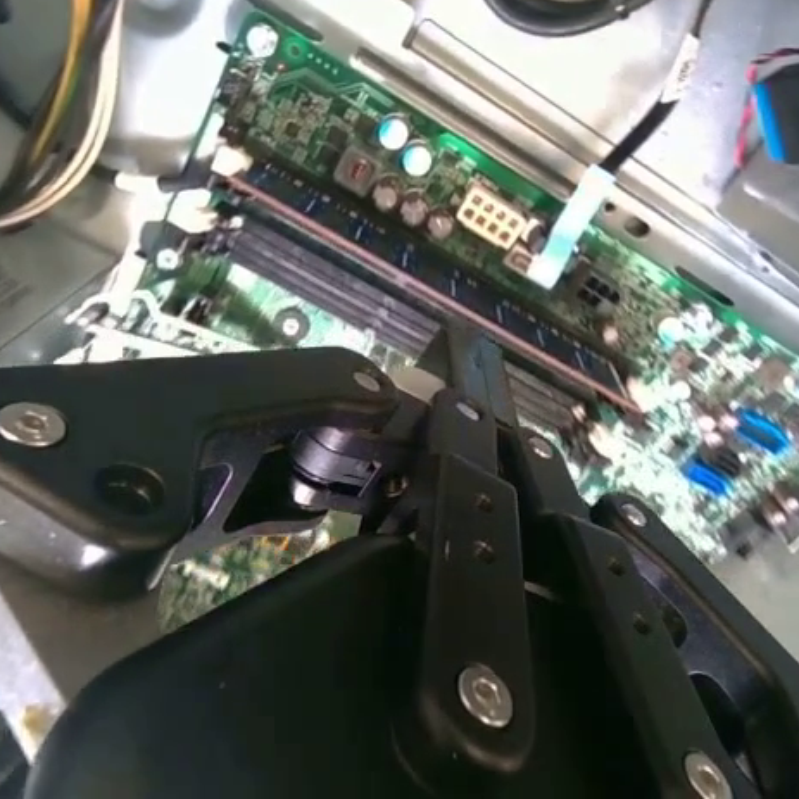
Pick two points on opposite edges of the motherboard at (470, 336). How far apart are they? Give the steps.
Actual span ≈ 23.4 cm
Edges: (198, 188), (797, 514)
Span in the image = √((797 − 198)² + (514 − 188)²) = 682 px
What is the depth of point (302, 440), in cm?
10.5
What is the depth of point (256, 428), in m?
0.091
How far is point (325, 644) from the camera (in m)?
0.069
